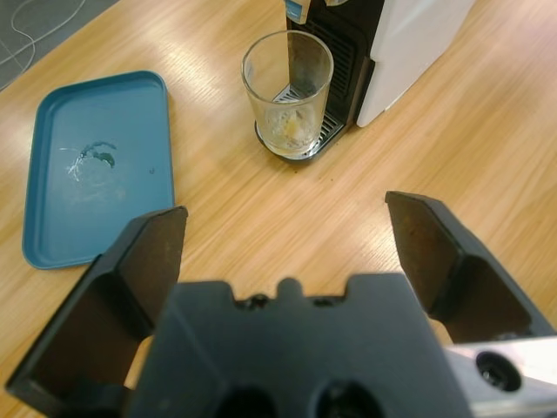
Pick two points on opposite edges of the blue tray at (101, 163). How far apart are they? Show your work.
True size ≈ 17.0 cm
Edges: (29, 174), (170, 164)
Size in the image = √((170 − 29)² + (174 − 164)²) = 141 px
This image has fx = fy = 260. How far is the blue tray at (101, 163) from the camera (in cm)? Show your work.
Depth = focal length × true size ÷ size in the image = 260 × 17.0 ÷ 141 = 31.3 cm
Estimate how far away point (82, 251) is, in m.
0.28
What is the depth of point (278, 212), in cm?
28.7
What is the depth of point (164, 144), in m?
0.31
